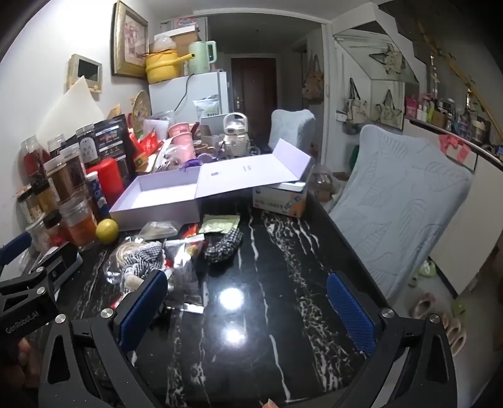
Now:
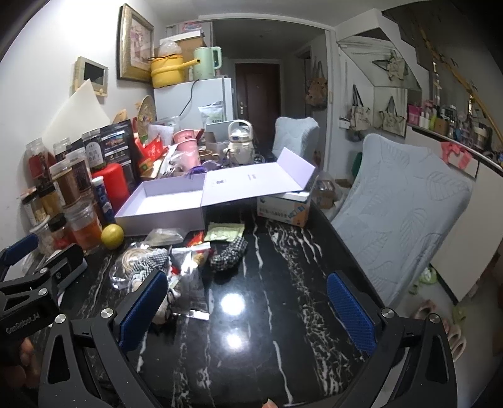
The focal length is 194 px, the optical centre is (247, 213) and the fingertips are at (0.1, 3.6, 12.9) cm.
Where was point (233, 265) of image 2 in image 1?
[227, 257]
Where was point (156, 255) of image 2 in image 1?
[149, 248]
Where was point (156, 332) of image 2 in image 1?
[150, 326]
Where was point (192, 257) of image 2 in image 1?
[185, 249]
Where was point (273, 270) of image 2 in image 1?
[269, 261]
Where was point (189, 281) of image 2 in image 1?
[182, 273]
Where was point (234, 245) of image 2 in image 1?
[229, 236]
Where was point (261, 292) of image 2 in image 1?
[256, 285]
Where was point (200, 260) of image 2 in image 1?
[194, 252]
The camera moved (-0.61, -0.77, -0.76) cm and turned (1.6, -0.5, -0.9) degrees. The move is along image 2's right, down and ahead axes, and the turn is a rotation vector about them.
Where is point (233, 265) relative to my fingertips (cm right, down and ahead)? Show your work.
Same point in image 1: (227, 257)
Lens distortion: small
With the camera's turn undone = (227, 257) rotated by (-1.6, 0.5, 0.9) degrees = (228, 262)
Parallax in x = 228 − 233 = -5 px, too small to triangulate
Estimated depth ≈ 31.8 cm
Right of the camera ≈ -2.4 cm
Down from the camera ≈ 8.7 cm
From the fingertips = (right, down, depth) − fingertips = (-2.4, 8.7, 31.8) − (0.1, 3.6, 12.9) = (-2.5, 5.1, 18.9) cm
Would the fingertips close on that exact spot? no
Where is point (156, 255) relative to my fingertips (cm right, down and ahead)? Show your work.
Same point in image 1: (149, 248)
Lens distortion: too large to triangulate
Estimated depth ≈ 29.0 cm
Right of the camera ≈ -15.0 cm
Down from the camera ≈ 6.9 cm
From the fingertips = (right, down, depth) − fingertips = (-15.0, 6.9, 29.0) − (0.1, 3.6, 12.9) = (-15.1, 3.3, 16.1) cm
Would the fingertips close on that exact spot? no
